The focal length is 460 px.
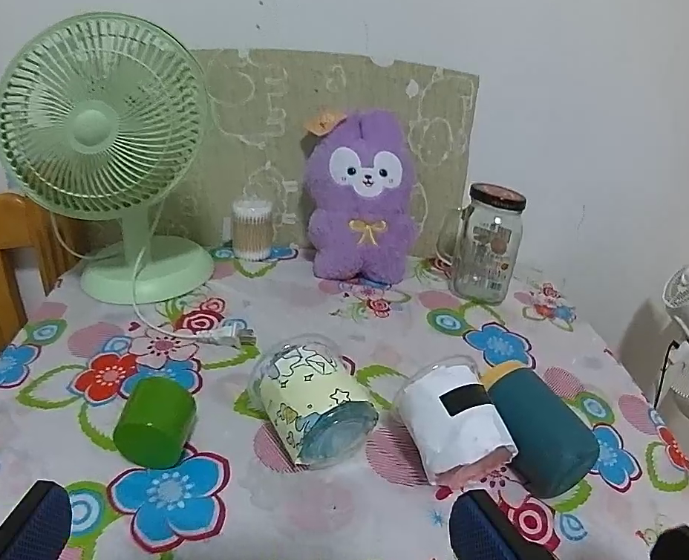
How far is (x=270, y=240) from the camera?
0.631m

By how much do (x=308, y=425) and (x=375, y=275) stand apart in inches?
12.92

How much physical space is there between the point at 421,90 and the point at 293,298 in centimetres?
34.2

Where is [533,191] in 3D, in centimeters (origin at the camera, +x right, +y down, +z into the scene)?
(30.4, -14.8, 68.0)

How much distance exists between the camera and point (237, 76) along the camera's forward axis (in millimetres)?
558

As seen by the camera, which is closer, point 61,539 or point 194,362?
point 61,539

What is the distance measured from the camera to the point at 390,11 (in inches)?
21.38

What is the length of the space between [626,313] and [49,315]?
3.236 ft

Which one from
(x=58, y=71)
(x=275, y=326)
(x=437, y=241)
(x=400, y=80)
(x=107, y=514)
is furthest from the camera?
(x=437, y=241)

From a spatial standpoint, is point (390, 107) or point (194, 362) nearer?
point (194, 362)

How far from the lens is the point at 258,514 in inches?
10.44

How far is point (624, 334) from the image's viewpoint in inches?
32.58

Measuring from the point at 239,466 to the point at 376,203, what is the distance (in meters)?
0.360

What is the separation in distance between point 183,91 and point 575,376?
19.56 inches

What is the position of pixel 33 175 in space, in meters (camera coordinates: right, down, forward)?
(-0.300, -0.118, 0.373)

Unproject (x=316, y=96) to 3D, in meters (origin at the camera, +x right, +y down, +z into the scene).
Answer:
(-0.028, -0.249, 0.585)

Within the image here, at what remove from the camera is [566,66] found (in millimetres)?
595

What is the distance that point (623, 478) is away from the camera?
1.064 feet

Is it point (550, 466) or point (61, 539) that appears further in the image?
point (550, 466)

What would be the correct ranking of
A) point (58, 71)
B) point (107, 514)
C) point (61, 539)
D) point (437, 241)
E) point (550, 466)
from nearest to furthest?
1. point (61, 539)
2. point (107, 514)
3. point (550, 466)
4. point (58, 71)
5. point (437, 241)

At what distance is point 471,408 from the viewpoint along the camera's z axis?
11.63 inches

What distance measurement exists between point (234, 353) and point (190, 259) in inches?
7.49

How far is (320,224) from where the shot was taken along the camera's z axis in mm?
574
